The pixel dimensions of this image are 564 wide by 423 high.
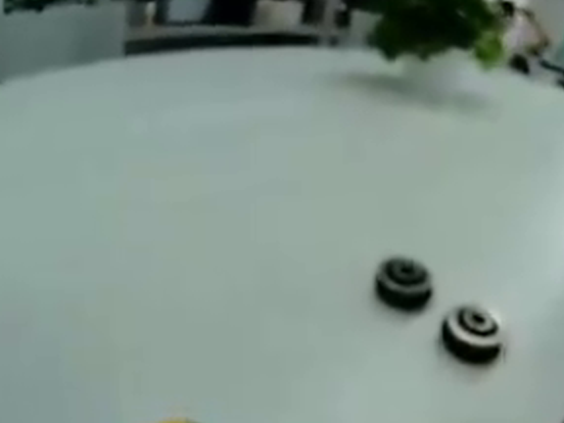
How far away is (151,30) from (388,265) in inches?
82.44

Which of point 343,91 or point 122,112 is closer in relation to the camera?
point 122,112

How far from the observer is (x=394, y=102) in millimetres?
802

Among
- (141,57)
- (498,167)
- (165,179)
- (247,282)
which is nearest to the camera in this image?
(247,282)

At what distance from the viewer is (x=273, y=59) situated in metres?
1.092

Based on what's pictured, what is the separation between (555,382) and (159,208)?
1.197 feet

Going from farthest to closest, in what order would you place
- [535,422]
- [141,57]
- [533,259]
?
[141,57] > [533,259] > [535,422]

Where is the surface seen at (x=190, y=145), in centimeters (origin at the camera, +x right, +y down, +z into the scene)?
(-12.1, -8.3, 52.8)

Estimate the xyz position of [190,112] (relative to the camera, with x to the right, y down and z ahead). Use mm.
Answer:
(-152, -154, 646)

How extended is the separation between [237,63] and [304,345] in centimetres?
88.9

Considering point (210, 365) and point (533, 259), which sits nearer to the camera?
point (210, 365)

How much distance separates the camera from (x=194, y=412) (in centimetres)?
21.1

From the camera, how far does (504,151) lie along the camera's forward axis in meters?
0.615

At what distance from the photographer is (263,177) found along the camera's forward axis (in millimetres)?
459

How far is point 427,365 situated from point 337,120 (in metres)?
0.486

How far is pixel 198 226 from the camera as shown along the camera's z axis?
1.215ft

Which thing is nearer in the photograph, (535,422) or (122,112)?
(535,422)

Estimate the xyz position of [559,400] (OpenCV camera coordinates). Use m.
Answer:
(0.170, 0.125, 0.204)

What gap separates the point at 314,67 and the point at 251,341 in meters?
0.908

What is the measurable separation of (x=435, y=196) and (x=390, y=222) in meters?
0.090

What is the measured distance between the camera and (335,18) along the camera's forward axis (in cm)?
240.2

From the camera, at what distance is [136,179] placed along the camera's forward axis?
0.444 meters

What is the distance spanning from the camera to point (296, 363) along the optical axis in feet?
0.800
